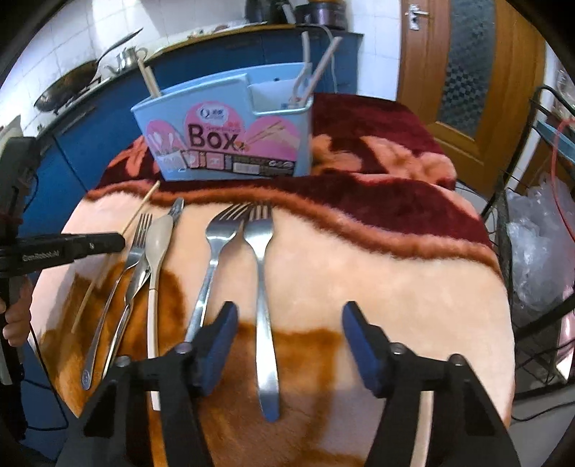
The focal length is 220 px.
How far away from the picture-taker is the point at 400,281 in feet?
0.447

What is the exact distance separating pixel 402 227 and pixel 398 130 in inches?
8.02

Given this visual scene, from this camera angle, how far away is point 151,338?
121mm

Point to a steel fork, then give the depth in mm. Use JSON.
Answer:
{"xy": [260, 236], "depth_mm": 164}

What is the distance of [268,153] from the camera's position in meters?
0.193

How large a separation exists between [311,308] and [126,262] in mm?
171

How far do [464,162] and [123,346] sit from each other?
154.4cm

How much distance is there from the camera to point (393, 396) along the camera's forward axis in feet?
0.165

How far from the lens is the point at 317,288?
5.52 inches

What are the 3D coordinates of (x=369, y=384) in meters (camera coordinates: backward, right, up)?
(-0.070, 0.032, -0.053)

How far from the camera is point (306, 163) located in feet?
0.676

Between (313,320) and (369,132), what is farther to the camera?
(369,132)

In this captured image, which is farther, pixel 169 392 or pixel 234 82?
pixel 234 82

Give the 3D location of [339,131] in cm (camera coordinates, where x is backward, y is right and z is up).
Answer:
(-26.2, 6.9, 15.9)

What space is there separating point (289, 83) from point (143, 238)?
21.1 centimetres

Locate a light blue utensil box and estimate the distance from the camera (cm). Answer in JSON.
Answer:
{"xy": [230, 132], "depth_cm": 17.5}

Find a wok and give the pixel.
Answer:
[68, 86]

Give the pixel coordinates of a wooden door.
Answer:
[467,72]

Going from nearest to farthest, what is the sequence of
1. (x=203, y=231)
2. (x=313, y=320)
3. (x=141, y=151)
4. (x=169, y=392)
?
1. (x=169, y=392)
2. (x=313, y=320)
3. (x=203, y=231)
4. (x=141, y=151)

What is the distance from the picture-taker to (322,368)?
0.110m

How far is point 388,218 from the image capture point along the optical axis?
0.168m
